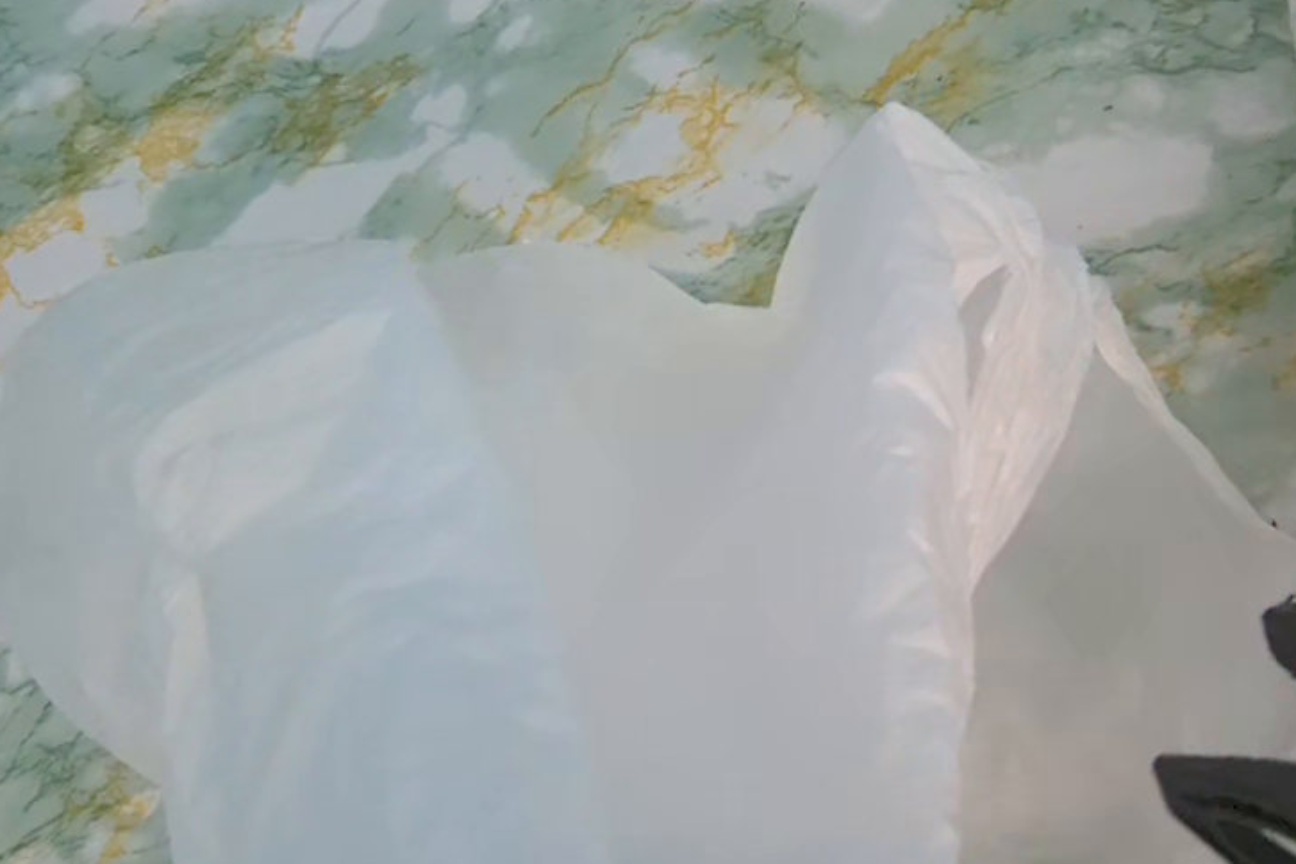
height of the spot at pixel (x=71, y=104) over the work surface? Relative to the work surface, the height of the spot at pixel (x=71, y=104) is 0mm.
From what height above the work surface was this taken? The lens's height over the work surface is 379mm.
